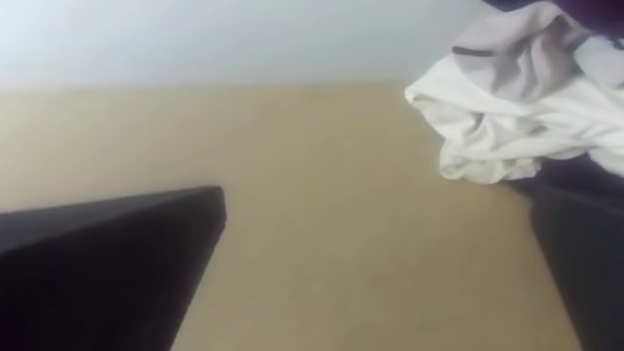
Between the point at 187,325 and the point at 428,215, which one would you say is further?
the point at 428,215

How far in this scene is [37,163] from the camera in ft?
1.418

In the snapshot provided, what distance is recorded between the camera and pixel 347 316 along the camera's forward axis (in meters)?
0.266

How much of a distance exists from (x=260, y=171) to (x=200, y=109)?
0.497 feet

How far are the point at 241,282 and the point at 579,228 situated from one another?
0.236m

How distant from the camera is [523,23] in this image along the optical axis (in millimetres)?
260

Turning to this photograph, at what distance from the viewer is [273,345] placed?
0.252m

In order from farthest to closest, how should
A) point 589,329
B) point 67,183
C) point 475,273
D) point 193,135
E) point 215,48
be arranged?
point 215,48, point 193,135, point 67,183, point 475,273, point 589,329

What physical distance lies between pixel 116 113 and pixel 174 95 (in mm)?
73

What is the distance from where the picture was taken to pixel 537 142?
312 millimetres

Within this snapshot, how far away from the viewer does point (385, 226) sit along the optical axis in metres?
0.329

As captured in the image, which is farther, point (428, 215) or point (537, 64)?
point (428, 215)

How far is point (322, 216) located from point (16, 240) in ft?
0.975

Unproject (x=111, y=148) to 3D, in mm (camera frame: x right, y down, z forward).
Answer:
(-193, -19, 452)

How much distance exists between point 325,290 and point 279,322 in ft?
0.115

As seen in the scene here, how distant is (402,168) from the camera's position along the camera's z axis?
388 mm

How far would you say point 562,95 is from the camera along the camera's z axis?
272 mm

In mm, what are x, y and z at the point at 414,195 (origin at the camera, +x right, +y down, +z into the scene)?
(73, 15, 356)

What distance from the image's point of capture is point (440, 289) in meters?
0.275

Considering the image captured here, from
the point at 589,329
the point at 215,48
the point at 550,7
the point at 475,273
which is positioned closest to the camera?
the point at 589,329

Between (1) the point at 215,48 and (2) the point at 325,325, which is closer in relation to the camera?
(2) the point at 325,325

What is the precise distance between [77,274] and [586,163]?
0.319 metres

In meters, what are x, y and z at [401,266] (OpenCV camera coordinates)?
(0.052, 0.056, 0.295)
